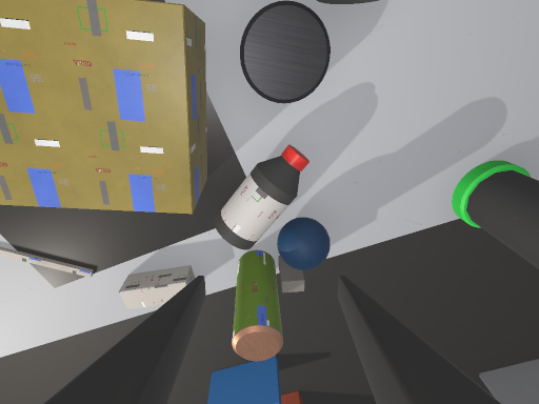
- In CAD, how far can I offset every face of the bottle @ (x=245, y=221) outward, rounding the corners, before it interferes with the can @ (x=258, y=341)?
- ~1.1 inches
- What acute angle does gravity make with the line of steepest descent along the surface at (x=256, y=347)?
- ~90 deg
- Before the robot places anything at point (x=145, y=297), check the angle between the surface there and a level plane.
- ~0 deg
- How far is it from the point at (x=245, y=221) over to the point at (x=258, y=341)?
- ~4.8 inches
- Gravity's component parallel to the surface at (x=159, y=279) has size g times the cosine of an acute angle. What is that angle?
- ~0 deg
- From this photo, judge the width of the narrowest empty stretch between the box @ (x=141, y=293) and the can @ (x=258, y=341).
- ~2.6 inches
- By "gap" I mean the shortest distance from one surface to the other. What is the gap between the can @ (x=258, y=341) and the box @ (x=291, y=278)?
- ~0.2 inches
